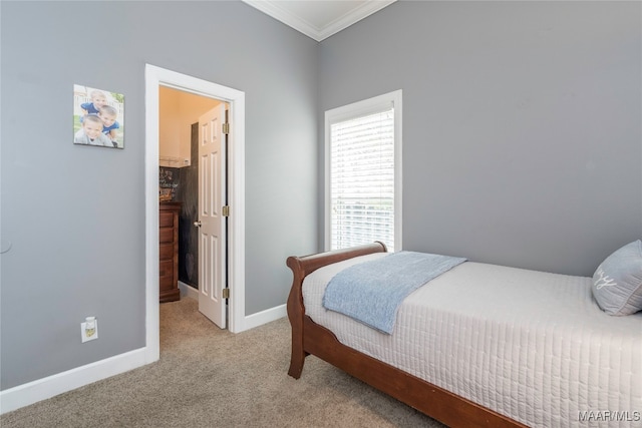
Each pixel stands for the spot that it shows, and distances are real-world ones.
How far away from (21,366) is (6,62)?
171cm

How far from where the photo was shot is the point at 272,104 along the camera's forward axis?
9.39 ft

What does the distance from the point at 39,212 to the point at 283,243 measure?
6.04 feet

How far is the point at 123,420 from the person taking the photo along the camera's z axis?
153cm

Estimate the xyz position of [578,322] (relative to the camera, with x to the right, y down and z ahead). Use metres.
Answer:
(0.92, 0.39, 1.02)

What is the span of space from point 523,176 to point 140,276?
276 centimetres

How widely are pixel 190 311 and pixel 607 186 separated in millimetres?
3623

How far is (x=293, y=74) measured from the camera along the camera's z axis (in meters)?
3.04

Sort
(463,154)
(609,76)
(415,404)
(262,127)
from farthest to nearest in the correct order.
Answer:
(262,127) → (463,154) → (609,76) → (415,404)

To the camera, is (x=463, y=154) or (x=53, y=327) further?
(x=463, y=154)

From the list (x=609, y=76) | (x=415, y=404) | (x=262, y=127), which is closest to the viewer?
(x=415, y=404)

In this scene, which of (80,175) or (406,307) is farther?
(80,175)

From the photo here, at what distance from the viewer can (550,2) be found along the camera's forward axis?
1.83 meters

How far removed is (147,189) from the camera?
6.81 ft

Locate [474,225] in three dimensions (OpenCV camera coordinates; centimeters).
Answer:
(116, 8, 217)

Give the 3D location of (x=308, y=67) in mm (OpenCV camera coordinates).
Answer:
(-140, -1634, 3197)

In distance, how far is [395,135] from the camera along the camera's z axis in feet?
8.54

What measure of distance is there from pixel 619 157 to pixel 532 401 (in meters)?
1.50

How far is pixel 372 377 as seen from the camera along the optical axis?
1.48 m

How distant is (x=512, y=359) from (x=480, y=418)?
289mm

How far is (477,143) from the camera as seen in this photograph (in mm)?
2133

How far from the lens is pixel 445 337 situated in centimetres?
121
